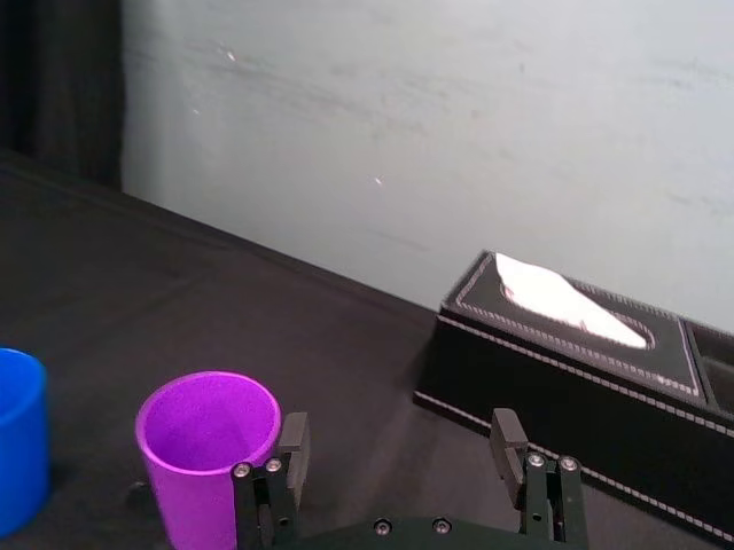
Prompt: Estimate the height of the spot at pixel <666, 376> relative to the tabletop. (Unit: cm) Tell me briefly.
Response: It's 9.6 cm up.

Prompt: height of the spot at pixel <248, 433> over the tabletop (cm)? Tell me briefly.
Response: Its height is 4.9 cm.

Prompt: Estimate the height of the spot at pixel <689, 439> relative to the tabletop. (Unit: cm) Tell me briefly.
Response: It's 7.2 cm up.

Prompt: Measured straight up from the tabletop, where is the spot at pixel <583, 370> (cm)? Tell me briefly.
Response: Its height is 8.9 cm.

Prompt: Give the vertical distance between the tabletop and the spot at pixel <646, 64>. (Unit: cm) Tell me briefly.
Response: Its height is 27.6 cm.

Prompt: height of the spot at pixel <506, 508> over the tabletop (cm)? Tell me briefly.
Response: Its height is 0.0 cm.

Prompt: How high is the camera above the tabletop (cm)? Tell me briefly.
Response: It's 25.4 cm up.

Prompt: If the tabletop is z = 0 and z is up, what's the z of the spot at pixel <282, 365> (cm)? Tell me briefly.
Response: It's 0.0 cm up.

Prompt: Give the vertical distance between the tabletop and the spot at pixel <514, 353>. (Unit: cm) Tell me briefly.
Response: It's 8.1 cm up.

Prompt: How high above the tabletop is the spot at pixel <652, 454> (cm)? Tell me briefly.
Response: Its height is 4.9 cm.

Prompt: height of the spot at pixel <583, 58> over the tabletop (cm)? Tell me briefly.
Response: Its height is 27.0 cm.

